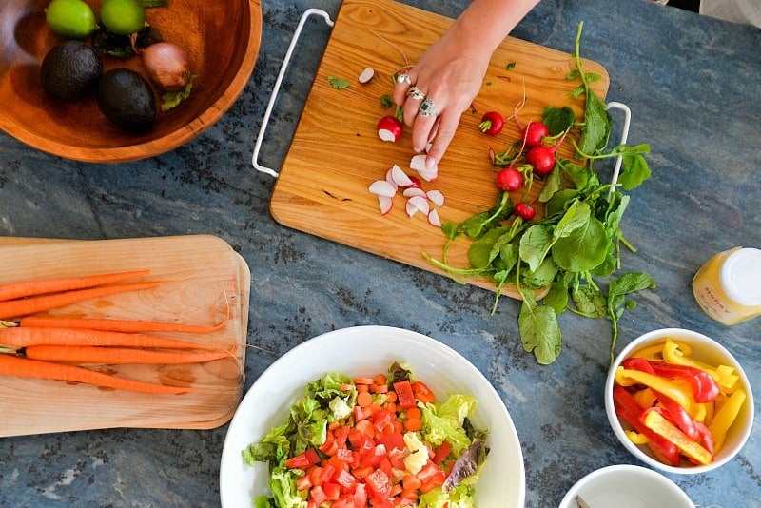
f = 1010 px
length estimate for the orange carrot located at (119, 354): 19.7 centimeters
the small white bowl located at (706, 357)_width: 13.6 centimeters
required jaw opening for the avocado located at (126, 99): 6.7 centimeters
the bowl of sliced pepper located at (679, 400) - width: 14.6 centimeters
